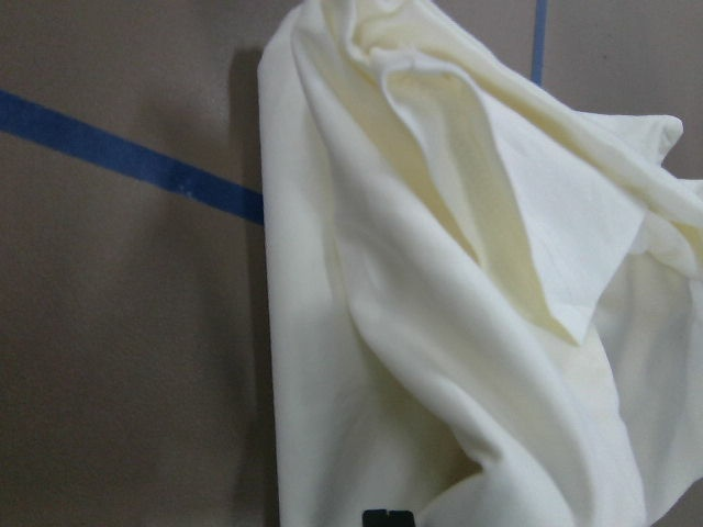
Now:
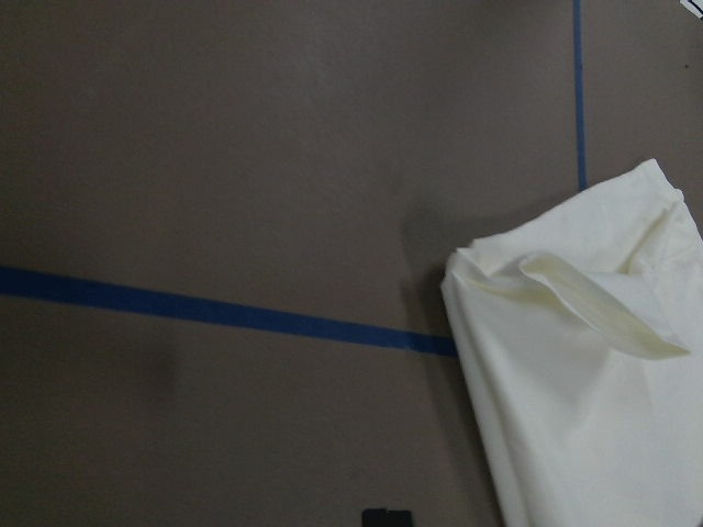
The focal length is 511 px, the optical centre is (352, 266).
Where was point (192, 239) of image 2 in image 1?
out of view
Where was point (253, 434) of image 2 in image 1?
out of view
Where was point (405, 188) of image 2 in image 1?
out of view
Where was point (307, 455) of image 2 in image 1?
out of view
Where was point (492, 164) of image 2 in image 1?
out of view
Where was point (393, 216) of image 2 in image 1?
out of view
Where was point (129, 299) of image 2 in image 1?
out of view
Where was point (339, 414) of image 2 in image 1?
out of view
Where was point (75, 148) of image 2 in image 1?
out of view
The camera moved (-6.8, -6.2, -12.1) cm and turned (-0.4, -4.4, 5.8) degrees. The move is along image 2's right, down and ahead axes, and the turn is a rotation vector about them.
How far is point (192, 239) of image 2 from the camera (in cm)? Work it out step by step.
Match in image 1: out of view, so can't triangulate
Depth ≈ 22.6 cm
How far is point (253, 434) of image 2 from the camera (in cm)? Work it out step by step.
Match in image 1: out of view, so can't triangulate
Depth ≈ 22.6 cm
